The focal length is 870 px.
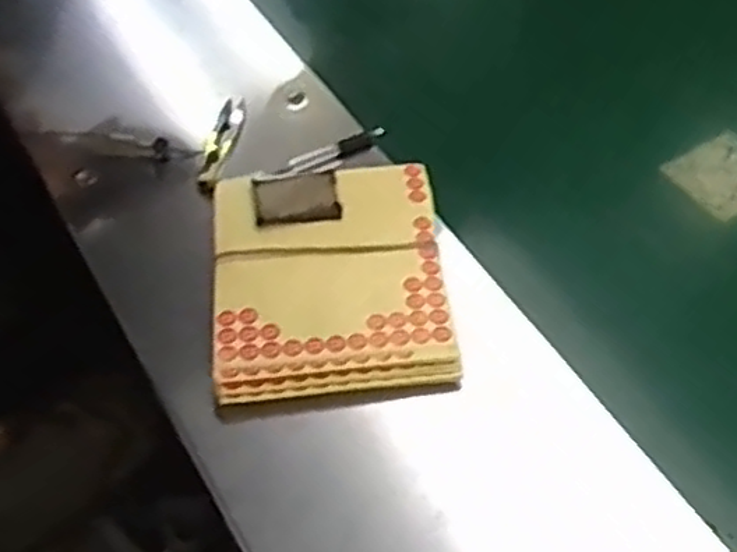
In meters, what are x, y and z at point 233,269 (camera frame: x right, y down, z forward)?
(-0.093, -0.004, 0.612)

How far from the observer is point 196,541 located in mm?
1118

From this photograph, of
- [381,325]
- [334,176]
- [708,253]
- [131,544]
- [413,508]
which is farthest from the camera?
[131,544]

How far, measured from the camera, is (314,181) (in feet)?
2.121

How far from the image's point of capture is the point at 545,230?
0.850m

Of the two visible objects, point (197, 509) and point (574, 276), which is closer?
point (574, 276)

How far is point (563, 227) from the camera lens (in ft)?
2.753

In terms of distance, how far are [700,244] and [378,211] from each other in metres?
0.342

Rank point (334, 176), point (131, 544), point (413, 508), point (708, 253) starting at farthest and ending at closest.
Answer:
point (131, 544) → point (708, 253) → point (334, 176) → point (413, 508)

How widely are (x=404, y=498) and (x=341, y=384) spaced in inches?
3.52

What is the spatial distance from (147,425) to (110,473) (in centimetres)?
11.0

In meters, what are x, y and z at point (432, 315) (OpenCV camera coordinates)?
(0.043, 0.027, 0.582)

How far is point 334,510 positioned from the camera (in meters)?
0.507

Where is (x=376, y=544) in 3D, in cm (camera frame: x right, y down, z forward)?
(0.4, 15.5, 49.5)

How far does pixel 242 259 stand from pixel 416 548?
0.775 feet

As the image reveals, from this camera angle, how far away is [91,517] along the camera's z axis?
105.5 centimetres

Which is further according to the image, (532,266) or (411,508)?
(532,266)

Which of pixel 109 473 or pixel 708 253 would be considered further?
pixel 109 473

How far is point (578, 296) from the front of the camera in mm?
840

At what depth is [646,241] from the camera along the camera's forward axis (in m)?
0.806

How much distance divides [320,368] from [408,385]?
0.059 meters

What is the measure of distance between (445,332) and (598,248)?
31.0 cm

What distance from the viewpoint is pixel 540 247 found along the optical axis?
33.58 inches
